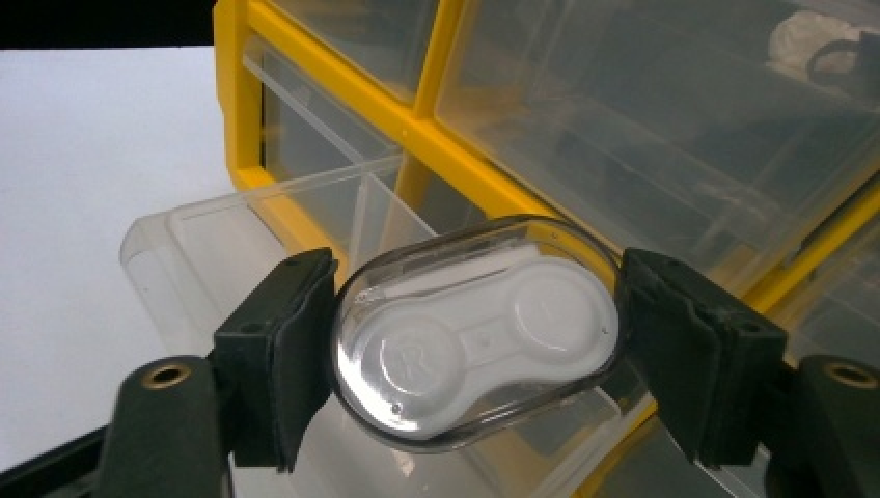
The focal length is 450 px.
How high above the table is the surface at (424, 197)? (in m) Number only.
0.091
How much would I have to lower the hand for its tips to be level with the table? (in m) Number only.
0.116
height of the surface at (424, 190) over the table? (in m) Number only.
0.094
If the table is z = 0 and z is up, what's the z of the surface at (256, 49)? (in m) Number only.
0.098
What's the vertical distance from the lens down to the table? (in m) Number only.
0.192
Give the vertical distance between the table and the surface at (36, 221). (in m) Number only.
0.000
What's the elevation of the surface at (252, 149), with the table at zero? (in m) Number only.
0.035
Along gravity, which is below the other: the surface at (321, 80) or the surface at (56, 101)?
surface at (56, 101)
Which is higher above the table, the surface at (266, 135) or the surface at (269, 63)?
surface at (269, 63)
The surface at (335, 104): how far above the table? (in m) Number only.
0.102
